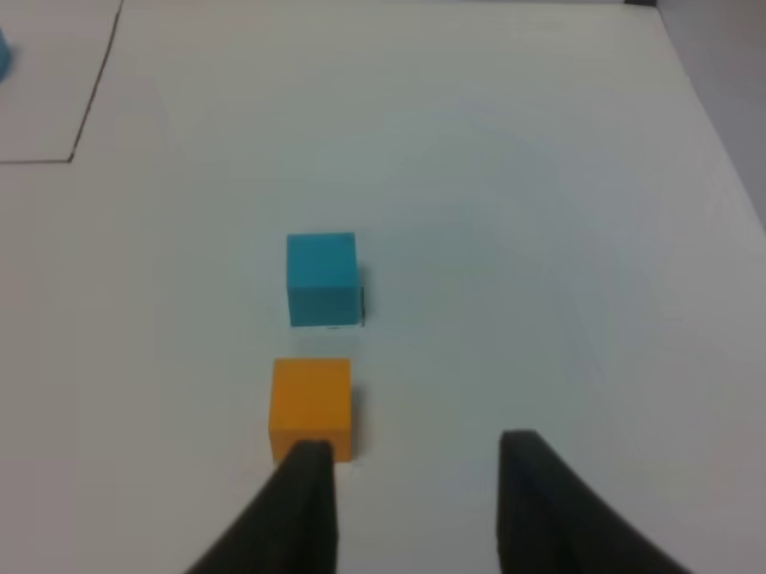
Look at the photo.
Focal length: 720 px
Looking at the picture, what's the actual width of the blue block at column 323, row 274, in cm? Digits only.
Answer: 3.9
